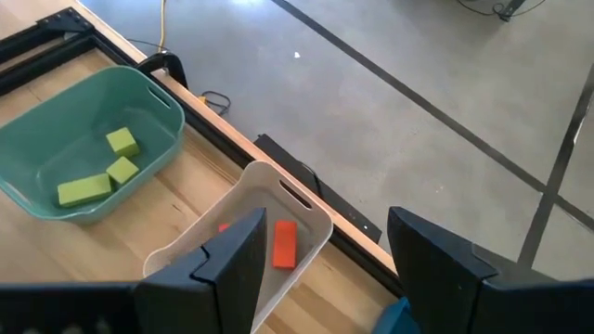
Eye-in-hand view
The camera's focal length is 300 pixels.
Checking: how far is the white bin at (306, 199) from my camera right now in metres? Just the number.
0.4
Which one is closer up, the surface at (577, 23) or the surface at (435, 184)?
surface at (435, 184)
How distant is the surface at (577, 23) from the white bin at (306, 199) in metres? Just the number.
3.5
